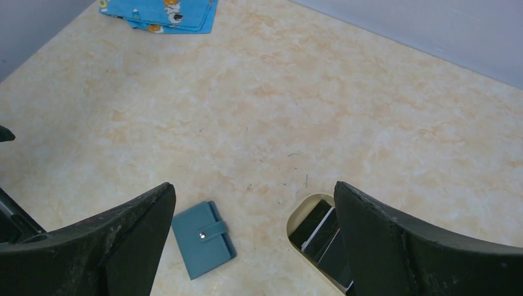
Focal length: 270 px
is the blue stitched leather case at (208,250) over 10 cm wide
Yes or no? No.
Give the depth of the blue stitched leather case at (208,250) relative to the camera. 42.1 cm.
